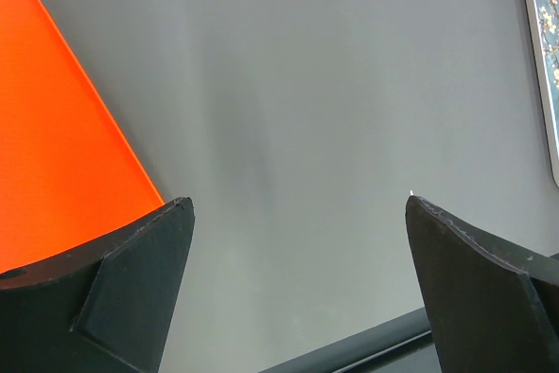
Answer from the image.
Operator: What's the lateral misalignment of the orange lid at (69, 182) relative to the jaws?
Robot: left by 161 mm
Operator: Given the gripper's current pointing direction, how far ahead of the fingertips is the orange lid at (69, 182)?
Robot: approx. 71 mm
